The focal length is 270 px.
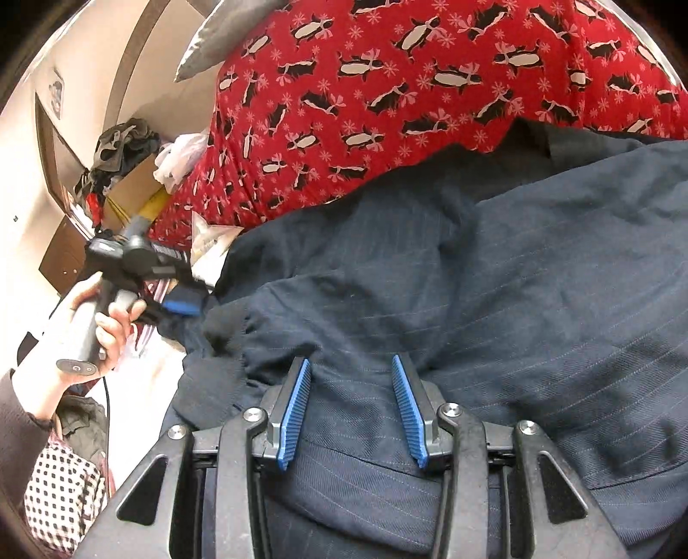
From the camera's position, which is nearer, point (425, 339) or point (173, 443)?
point (173, 443)

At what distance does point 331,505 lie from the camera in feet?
0.244

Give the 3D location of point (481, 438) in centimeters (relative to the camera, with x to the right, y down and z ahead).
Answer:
(3.9, 4.2, 6.1)

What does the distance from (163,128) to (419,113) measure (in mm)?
859

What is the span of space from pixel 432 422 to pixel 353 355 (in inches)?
2.63

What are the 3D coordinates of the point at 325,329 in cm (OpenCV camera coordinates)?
(-1.2, 2.0, 14.8)

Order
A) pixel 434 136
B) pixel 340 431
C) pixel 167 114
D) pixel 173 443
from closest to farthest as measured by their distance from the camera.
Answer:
pixel 173 443 → pixel 340 431 → pixel 434 136 → pixel 167 114

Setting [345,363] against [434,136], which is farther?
[434,136]

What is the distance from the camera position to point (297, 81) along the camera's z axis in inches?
9.68

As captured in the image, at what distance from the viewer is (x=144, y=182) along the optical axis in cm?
60.7

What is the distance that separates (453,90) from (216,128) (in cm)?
36.1

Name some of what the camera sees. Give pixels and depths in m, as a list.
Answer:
- red penguin blanket (409, 86): 0.220 m

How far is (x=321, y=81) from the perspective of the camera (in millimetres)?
240

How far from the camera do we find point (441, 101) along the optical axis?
0.733 feet

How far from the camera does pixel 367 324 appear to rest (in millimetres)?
142

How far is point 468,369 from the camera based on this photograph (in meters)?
0.098

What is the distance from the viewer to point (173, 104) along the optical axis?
518mm
